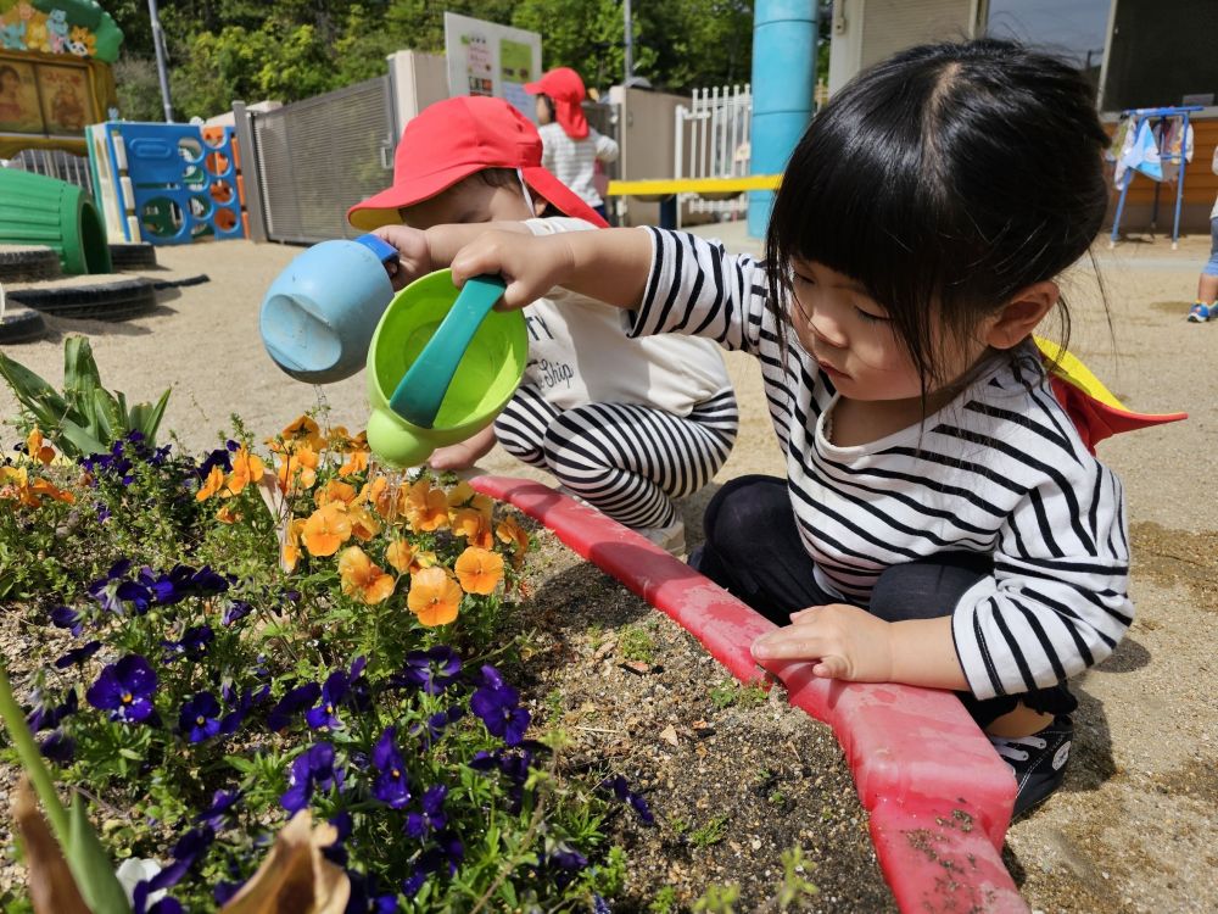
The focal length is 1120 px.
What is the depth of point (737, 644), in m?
0.801
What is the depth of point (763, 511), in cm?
97.5
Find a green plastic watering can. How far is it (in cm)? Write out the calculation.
Location: (441, 367)
Edges: (383, 462), (495, 277)
Size in the image = √((495 - 383)² + (462 - 277)²) = 216 px
Real size ≈ 14.9 cm
Depth = focal length · real size / size in the image = 1120 · 14.9 / 216 = 77.3 cm
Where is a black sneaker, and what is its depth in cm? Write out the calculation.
Location: (1037, 761)
Edges: (1011, 817), (1060, 714)
Size in the image = √((1060 - 1011)² + (817 - 714)²) = 114 px
Real size ≈ 8.2 cm
Depth = focal length · real size / size in the image = 1120 · 8.2 / 114 = 80.6 cm
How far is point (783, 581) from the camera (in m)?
0.966
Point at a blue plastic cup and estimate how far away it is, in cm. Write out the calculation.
Location: (328, 308)
Edges: (286, 372), (375, 235)
Size in the image = √((375 - 286)² + (372 - 235)²) = 163 px
Real size ≈ 11.8 cm
Depth = focal length · real size / size in the image = 1120 · 11.8 / 163 = 81.1 cm
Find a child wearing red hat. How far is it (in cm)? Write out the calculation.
Location: (574, 346)
Edges: (413, 120), (683, 547)
Size in the image = √((683 - 413)² + (547 - 120)²) = 505 px
Real size ≈ 53.7 cm
Depth = focal length · real size / size in the image = 1120 · 53.7 / 505 = 119.1 cm
